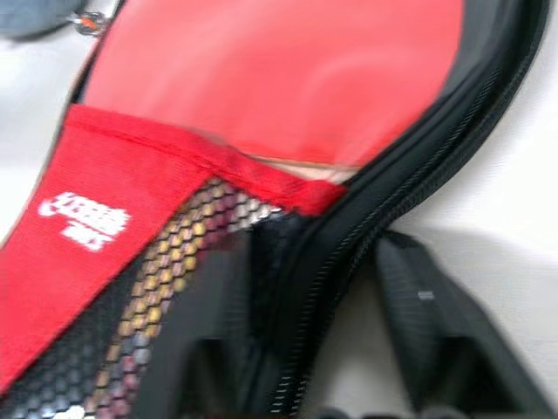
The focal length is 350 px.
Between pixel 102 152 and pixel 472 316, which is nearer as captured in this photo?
pixel 472 316

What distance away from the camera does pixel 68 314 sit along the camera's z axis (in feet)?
0.341

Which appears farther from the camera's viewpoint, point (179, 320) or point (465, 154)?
point (465, 154)

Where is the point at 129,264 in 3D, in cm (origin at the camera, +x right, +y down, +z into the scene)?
(-4.4, 1.7, 10.4)

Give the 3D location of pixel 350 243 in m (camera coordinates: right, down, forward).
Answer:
(0.019, 0.008, 0.087)

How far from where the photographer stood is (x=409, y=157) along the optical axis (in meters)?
0.094

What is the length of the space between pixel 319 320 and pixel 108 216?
0.248 feet

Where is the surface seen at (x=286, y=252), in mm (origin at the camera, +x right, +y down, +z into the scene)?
(3, 11, 89)

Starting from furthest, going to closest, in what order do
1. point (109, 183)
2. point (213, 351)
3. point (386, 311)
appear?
point (109, 183) > point (386, 311) > point (213, 351)

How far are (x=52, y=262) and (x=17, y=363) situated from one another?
30 millimetres

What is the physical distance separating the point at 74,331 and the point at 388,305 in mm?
84

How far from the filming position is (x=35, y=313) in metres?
0.107

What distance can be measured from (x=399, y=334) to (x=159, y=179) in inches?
3.28

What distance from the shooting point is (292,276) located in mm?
87

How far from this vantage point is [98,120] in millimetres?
131

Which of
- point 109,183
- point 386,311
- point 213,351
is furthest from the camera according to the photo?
point 109,183

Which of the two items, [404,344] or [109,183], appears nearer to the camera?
[404,344]

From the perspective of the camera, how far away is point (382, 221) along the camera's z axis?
87 millimetres

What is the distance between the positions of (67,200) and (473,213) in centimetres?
13.2

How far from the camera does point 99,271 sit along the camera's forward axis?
4.16 inches

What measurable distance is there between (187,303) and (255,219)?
34 mm

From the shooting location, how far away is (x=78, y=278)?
0.107 metres

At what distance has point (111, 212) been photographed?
113mm
